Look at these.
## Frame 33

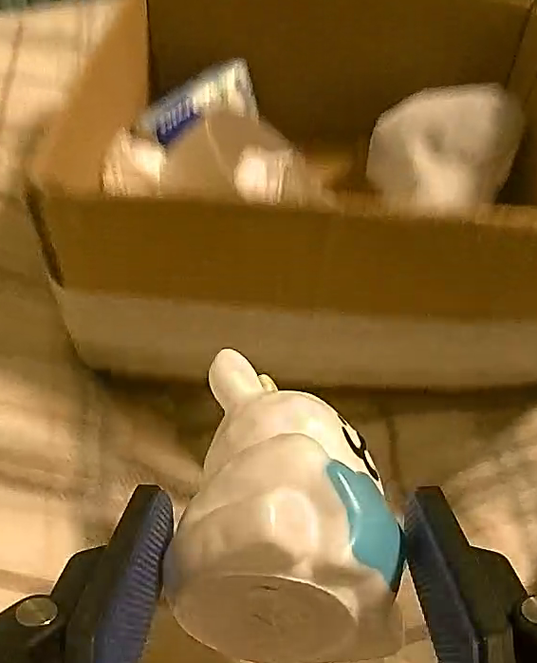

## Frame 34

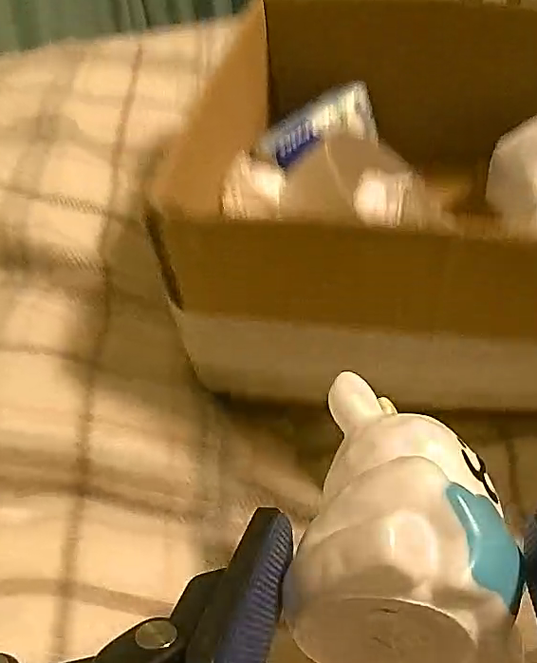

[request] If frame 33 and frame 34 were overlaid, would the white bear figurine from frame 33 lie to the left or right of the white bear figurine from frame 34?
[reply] Left
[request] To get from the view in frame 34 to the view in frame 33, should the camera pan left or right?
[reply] Right
